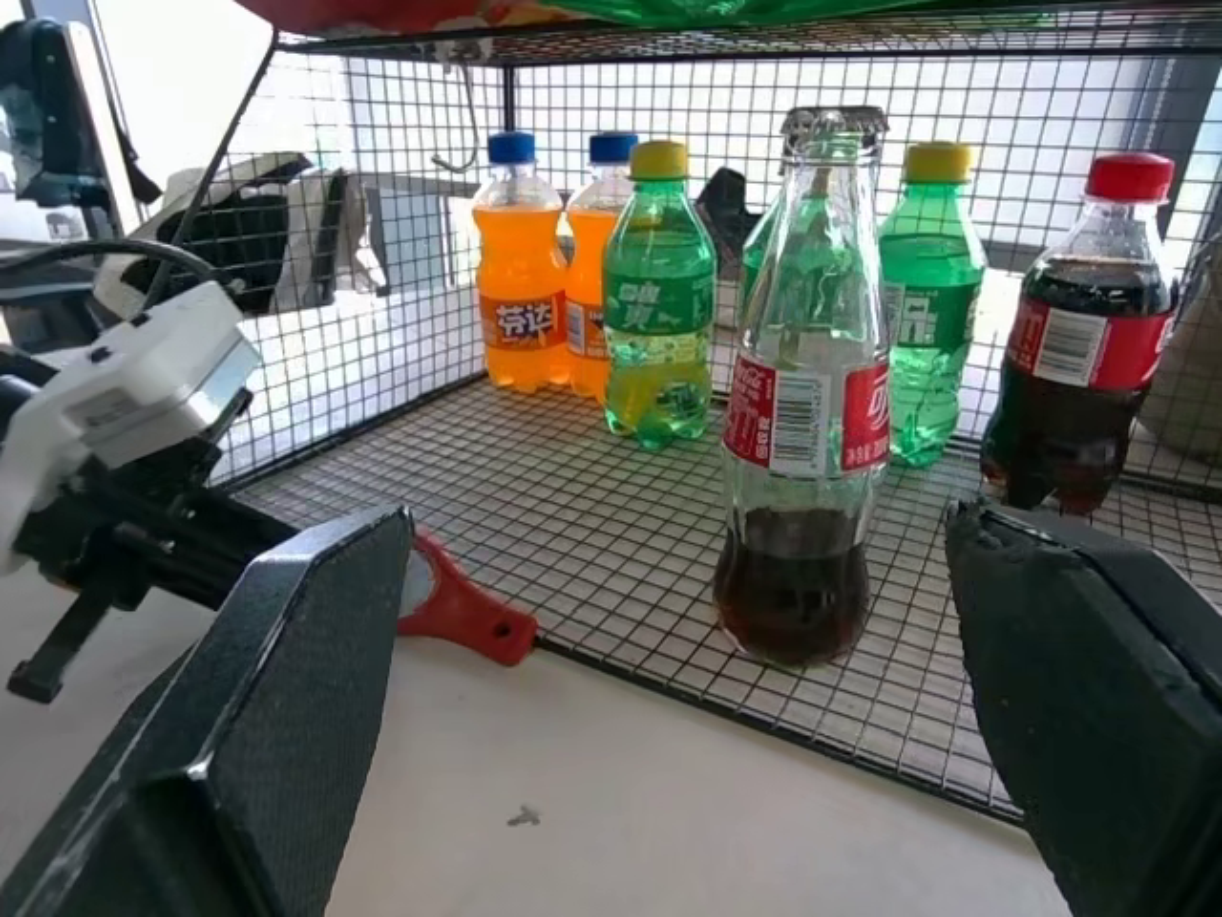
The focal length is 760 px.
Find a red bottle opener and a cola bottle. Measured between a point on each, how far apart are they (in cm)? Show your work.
Red bottle opener: at (443, 606), depth: about 27.4 cm
Cola bottle: at (808, 425), depth: about 23.6 cm
Offset in the image plane: about 13.8 cm
Depth offset = 27.4 - 23.6 = 3.8 cm
Total distance = sqrt(offset in the image plane^2 + depth offset^2) = sqrt(13.8^2 + 3.8^2) = 14.3 cm
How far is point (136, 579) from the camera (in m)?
0.232
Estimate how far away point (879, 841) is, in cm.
20.5
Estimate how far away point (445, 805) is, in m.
0.216
